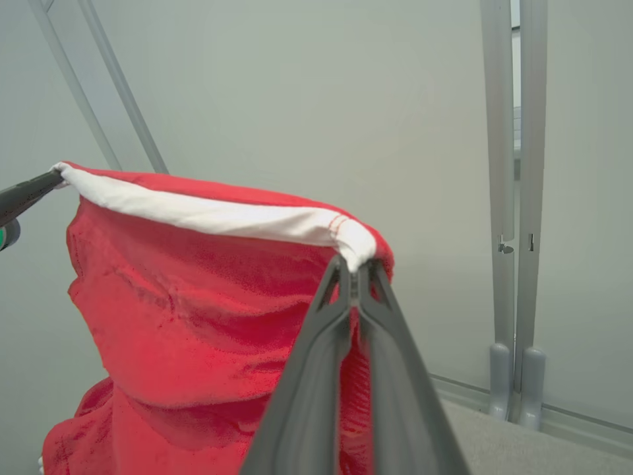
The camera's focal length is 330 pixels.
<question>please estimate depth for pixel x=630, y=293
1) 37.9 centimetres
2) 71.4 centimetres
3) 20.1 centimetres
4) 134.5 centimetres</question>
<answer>1</answer>
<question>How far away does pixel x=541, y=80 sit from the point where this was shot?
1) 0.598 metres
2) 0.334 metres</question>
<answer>2</answer>
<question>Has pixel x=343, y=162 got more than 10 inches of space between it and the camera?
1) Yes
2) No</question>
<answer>1</answer>
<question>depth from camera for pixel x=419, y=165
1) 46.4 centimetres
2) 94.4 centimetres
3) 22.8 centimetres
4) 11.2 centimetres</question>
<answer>1</answer>
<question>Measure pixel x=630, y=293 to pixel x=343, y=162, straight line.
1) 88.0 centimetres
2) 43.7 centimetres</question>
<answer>2</answer>
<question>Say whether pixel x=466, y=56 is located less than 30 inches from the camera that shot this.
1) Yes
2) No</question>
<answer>1</answer>
